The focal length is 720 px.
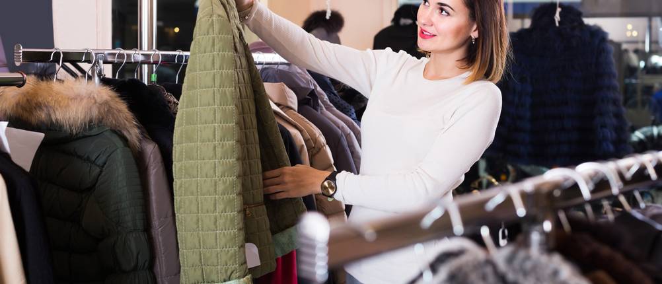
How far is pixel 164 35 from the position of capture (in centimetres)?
427

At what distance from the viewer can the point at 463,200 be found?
2.64 feet

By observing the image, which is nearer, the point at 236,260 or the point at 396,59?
the point at 236,260

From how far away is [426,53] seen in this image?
195 centimetres

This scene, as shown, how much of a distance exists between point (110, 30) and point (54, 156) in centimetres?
190

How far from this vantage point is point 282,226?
5.51 feet

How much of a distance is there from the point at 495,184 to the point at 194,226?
2451mm

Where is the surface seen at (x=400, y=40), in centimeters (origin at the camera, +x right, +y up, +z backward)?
(36, 53, -376)

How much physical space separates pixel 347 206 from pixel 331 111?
347 mm

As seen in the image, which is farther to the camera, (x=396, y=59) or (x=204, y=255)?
(x=396, y=59)

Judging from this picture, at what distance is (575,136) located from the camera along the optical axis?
335 cm

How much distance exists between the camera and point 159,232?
63.8 inches

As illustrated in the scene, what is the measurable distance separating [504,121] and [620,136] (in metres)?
0.52

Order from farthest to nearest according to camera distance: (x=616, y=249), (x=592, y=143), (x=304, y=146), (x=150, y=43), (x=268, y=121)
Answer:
1. (x=592, y=143)
2. (x=150, y=43)
3. (x=304, y=146)
4. (x=268, y=121)
5. (x=616, y=249)

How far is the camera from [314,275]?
0.75 m

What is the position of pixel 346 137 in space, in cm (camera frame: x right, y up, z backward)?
(5, 1, -241)

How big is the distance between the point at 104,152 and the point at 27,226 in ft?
0.84

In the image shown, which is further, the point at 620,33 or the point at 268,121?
the point at 620,33

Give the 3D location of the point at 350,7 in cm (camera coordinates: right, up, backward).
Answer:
(13, 88, -471)

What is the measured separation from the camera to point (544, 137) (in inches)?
134

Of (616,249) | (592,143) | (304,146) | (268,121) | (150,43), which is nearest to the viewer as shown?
(616,249)

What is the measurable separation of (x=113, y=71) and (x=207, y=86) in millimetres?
2195

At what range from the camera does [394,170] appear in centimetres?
158
